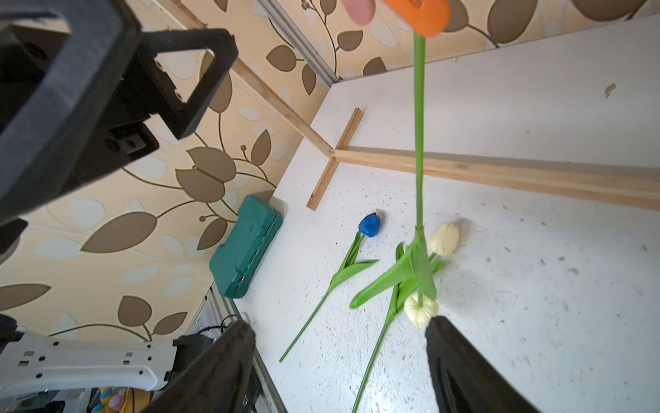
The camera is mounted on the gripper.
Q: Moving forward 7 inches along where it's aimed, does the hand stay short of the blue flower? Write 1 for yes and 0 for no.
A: 1
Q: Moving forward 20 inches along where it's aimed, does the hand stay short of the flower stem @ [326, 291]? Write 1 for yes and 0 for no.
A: 0
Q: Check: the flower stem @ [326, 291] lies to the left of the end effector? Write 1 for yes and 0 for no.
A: 1
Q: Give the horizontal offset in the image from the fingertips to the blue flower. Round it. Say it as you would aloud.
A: right: two inches
